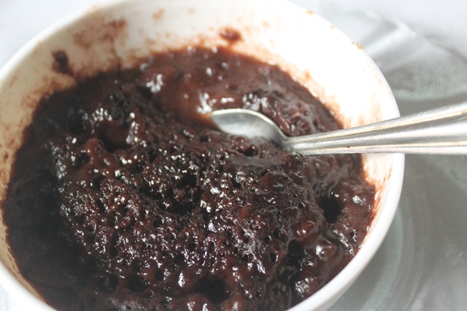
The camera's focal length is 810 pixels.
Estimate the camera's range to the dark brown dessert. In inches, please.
8.7in
